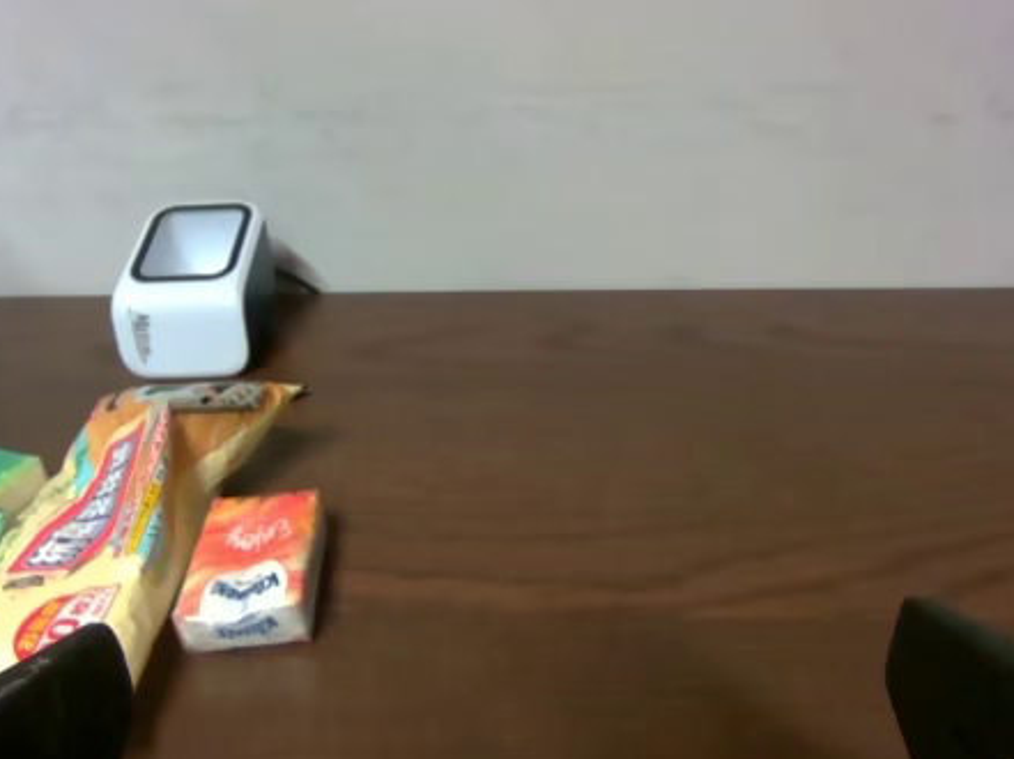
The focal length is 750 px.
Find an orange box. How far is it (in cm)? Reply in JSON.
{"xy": [247, 601], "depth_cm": 29.3}
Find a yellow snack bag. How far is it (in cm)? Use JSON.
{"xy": [88, 562], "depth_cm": 29.8}
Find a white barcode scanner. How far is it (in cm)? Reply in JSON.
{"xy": [194, 288], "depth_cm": 48.2}
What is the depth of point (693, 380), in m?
0.478
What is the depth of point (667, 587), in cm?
32.5
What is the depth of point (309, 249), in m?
0.609
